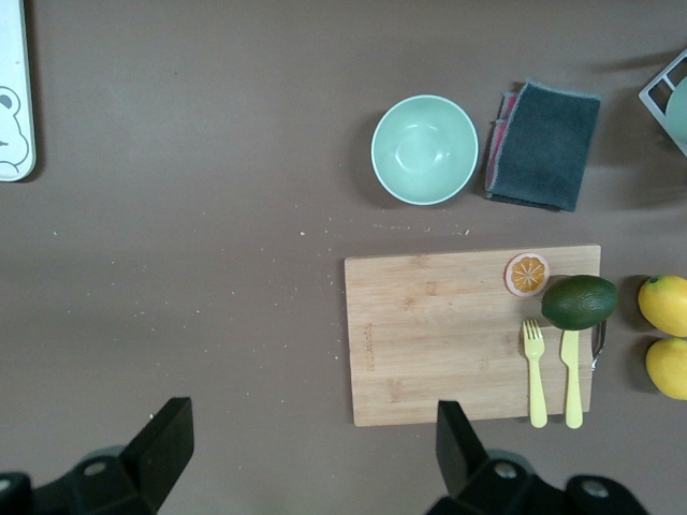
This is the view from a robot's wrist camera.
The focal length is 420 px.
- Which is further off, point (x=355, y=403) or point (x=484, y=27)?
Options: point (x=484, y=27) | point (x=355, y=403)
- point (x=355, y=403)
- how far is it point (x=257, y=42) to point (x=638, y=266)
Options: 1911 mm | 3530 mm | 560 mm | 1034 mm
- 560 mm
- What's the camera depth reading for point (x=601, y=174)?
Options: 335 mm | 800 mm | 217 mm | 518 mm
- 518 mm
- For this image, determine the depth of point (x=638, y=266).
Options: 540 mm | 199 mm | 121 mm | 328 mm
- 540 mm
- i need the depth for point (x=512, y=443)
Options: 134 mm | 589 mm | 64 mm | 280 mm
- 589 mm
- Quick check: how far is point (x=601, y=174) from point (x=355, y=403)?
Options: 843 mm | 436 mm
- 436 mm
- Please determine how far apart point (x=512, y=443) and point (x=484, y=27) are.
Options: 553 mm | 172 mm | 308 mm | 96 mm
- 553 mm
